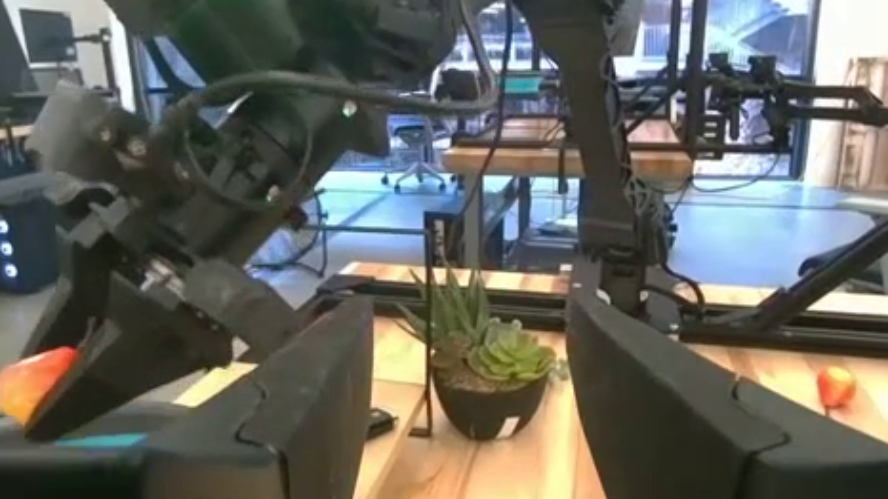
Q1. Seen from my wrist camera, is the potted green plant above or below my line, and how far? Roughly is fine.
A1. down 23 cm

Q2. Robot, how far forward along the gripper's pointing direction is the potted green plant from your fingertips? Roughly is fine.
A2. 34 cm

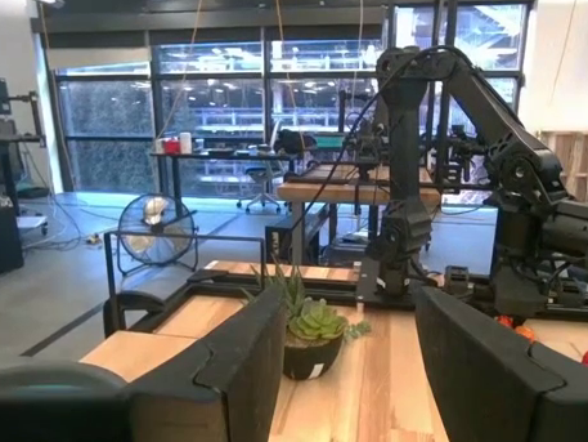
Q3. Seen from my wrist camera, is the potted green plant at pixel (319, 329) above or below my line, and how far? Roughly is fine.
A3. down 23 cm

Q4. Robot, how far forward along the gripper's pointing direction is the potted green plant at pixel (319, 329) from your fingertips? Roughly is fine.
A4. 34 cm

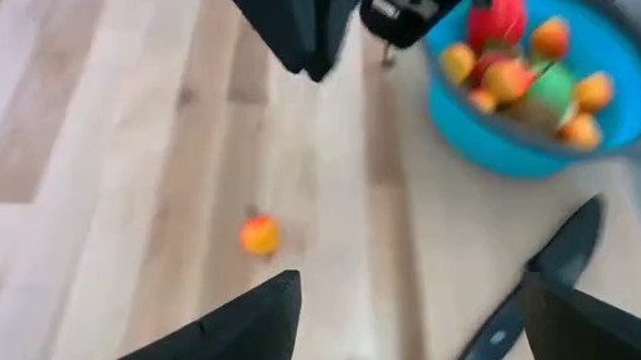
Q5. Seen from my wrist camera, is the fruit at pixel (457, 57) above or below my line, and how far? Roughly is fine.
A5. up 6 cm

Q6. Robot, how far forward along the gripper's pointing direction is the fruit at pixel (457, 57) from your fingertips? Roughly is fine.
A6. 25 cm

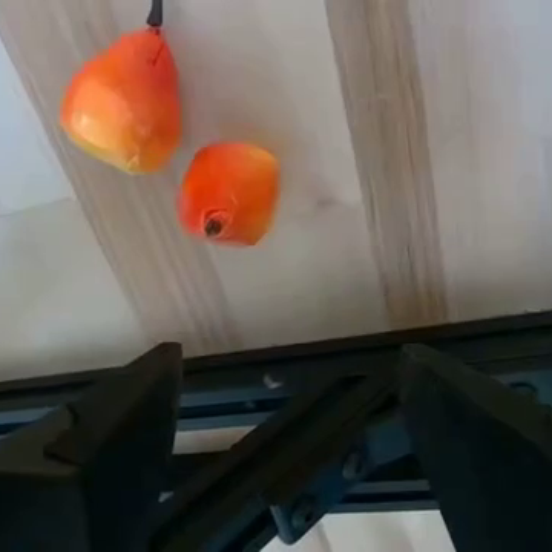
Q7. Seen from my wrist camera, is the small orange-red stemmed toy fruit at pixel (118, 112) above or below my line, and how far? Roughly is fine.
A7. up 5 cm

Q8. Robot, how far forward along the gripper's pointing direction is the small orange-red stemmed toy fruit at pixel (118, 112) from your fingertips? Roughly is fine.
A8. 3 cm

